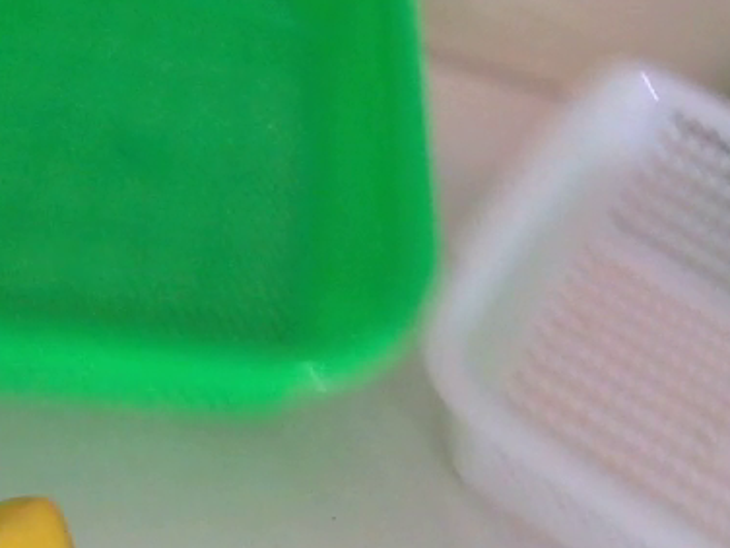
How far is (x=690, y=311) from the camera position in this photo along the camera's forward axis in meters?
0.431

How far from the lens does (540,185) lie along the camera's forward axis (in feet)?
1.113

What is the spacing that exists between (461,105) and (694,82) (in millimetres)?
196

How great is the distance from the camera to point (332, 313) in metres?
0.344

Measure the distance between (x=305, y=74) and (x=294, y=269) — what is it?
15.6 cm

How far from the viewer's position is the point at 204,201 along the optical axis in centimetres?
40.6

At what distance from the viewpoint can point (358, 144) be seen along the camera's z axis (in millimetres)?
395

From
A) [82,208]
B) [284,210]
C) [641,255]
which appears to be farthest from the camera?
[641,255]

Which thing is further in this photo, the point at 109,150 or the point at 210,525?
the point at 109,150

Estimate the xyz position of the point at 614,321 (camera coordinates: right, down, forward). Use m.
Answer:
(0.138, 0.026, 0.413)

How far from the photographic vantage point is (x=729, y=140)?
0.395 metres

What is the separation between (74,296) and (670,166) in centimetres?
31.5

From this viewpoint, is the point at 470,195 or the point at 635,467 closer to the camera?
the point at 635,467

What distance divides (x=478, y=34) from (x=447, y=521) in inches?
14.59

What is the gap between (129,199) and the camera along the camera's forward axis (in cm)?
39.7

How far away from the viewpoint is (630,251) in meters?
0.444

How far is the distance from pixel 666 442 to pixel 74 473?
10.58 inches

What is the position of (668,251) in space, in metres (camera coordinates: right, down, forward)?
(0.180, -0.013, 0.438)

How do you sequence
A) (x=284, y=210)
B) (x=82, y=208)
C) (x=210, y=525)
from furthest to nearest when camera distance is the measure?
(x=284, y=210) → (x=82, y=208) → (x=210, y=525)

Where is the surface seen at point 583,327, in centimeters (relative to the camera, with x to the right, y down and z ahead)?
(11.9, 2.9, 40.7)

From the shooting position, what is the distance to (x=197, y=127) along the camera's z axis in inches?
17.27

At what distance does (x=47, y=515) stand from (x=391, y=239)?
22.5 cm

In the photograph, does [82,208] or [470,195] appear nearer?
[82,208]
